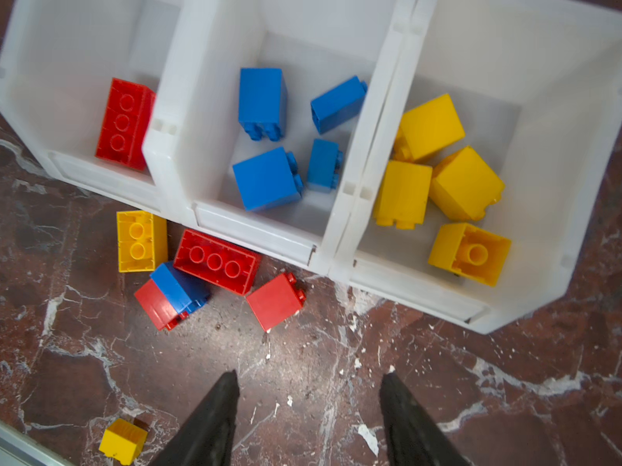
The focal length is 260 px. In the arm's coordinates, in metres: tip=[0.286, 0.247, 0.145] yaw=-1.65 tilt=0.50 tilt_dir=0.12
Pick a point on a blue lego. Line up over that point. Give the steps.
Blue lego: at (269, 181)
Spot straight below the gripper: (320, 299)
Gap right in the image: about -0.032 m
Gap up in the image: about 0.087 m
Image right, in the arm's axes = (cos(yaw), sin(yaw)) = (cos(-1.65), sin(-1.65)) = (-0.079, -0.997)
Image up, in the arm's axes = (-sin(yaw), cos(yaw)) = (0.997, -0.079)
Move = gap right * image right + gap up * image up = -0.032 * (-0.079, -0.997) + 0.087 * (0.997, -0.079) = (0.089, 0.025) m
Goal = tip + move = (0.286, 0.247) + (0.089, 0.025) = (0.375, 0.272) m
Length of the move = sqrt(0.089^2 + 0.025^2) = 0.092 m
Lined up before moving (within 0.02 m)? 0.092 >= 0.02, so no
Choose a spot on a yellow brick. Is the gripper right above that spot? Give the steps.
Yellow brick: at (430, 128)
Spot straight below the gripper: (320, 299)
Gap right in the image: about 0.082 m
Gap up in the image: about 0.123 m
Image right, in the arm's axes = (cos(yaw), sin(yaw)) = (cos(-1.65), sin(-1.65)) = (-0.079, -0.997)
Image up, in the arm's axes = (-sin(yaw), cos(yaw)) = (0.997, -0.079)
Move = gap right * image right + gap up * image up = 0.082 * (-0.079, -0.997) + 0.123 * (0.997, -0.079) = (0.116, -0.091) m
Goal = tip + move = (0.286, 0.247) + (0.116, -0.091) = (0.402, 0.156) m
Length of the move = sqrt(0.116^2 + (-0.091)^2) = 0.147 m
Lined up (within 0.02 m)? 0.147 >= 0.02, so no
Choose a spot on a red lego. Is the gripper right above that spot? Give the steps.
Red lego: at (207, 258)
Spot straight below the gripper: (320, 299)
Gap right in the image: about -0.091 m
Gap up in the image: about 0.035 m
Image right, in the arm's axes = (cos(yaw), sin(yaw)) = (cos(-1.65), sin(-1.65)) = (-0.079, -0.997)
Image up, in the arm's axes = (-sin(yaw), cos(yaw)) = (0.997, -0.079)
Move = gap right * image right + gap up * image up = -0.091 * (-0.079, -0.997) + 0.035 * (0.997, -0.079) = (0.042, 0.088) m
Goal = tip + move = (0.286, 0.247) + (0.042, 0.088) = (0.328, 0.335) m
Length of the move = sqrt(0.042^2 + 0.088^2) = 0.098 m
Lined up (within 0.02 m)? 0.098 >= 0.02, so no
